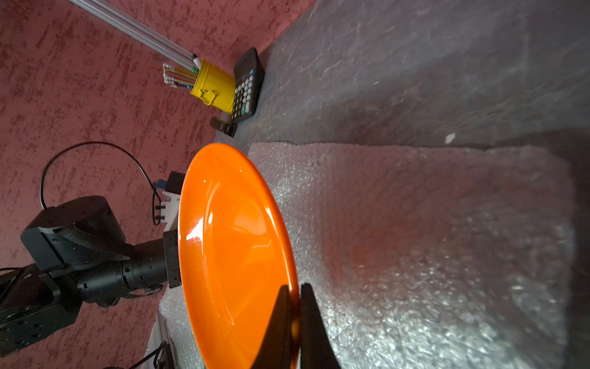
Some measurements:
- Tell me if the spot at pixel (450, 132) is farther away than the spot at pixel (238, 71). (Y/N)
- N
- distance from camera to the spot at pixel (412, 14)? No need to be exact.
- approx. 20 centimeters
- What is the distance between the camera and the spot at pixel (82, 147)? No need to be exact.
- approx. 56 centimeters
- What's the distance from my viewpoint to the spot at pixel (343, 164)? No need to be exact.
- approx. 22 centimeters
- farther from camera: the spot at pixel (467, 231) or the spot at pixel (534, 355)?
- the spot at pixel (467, 231)
